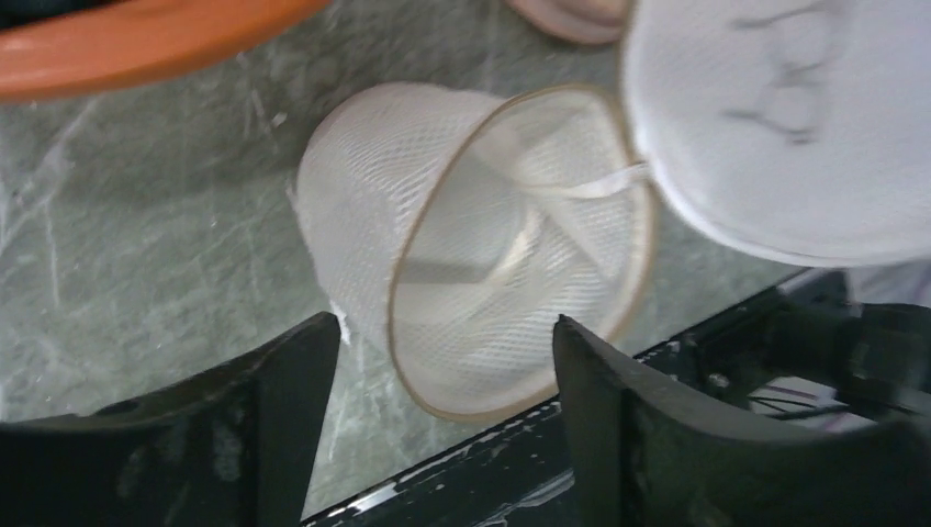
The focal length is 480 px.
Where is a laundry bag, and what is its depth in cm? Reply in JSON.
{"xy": [477, 209], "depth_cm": 31.0}
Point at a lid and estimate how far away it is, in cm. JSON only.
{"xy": [777, 88], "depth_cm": 18.3}
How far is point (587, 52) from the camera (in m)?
0.37
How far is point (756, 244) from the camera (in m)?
0.21
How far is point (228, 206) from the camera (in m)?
0.29
